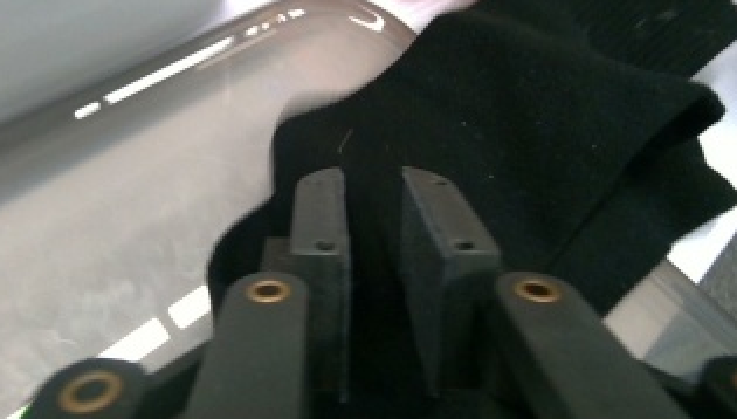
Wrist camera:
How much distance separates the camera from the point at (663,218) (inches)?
6.8 in
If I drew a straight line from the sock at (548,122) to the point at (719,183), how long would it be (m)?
0.066 m
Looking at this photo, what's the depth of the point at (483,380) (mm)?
80 mm
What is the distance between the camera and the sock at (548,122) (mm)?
163 mm
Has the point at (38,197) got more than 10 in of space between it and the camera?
No
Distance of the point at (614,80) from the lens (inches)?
6.4 in
